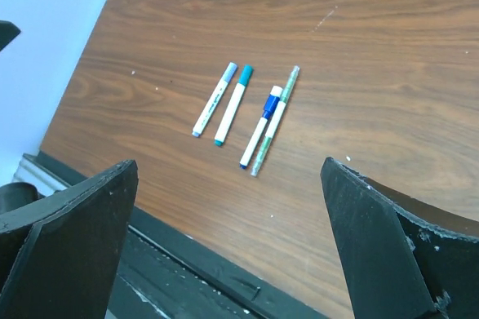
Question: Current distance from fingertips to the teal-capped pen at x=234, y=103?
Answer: 0.312 metres

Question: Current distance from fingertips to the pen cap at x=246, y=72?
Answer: 0.326 metres

